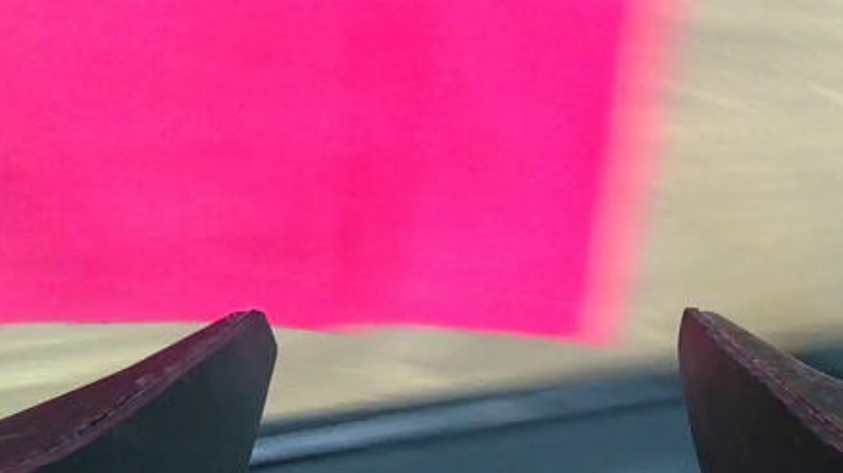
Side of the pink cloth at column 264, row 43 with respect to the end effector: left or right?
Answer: left
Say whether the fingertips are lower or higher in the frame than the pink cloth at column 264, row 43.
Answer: lower
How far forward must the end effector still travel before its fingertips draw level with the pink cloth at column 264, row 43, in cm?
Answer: 10.2 cm
